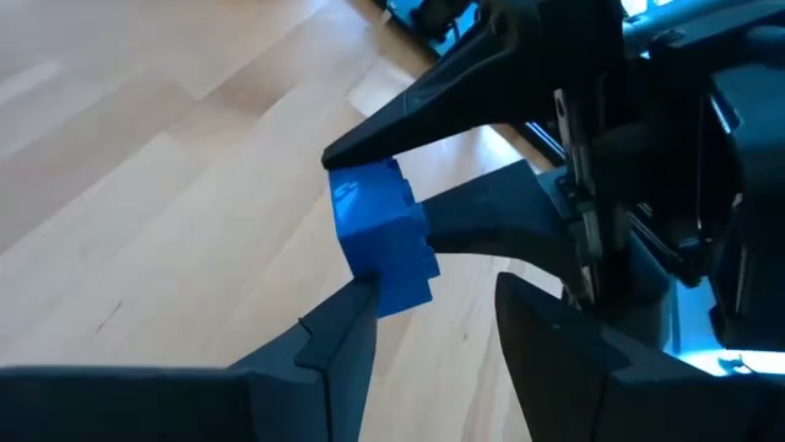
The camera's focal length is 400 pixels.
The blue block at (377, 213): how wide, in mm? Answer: Probably around 25mm.
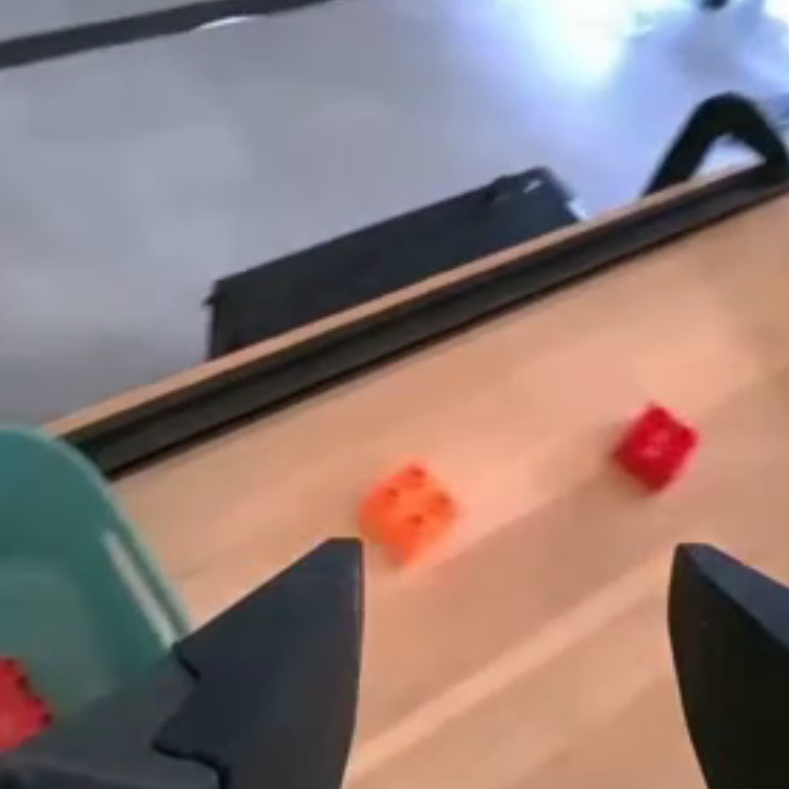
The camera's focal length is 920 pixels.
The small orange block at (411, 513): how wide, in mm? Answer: Probably around 36mm.
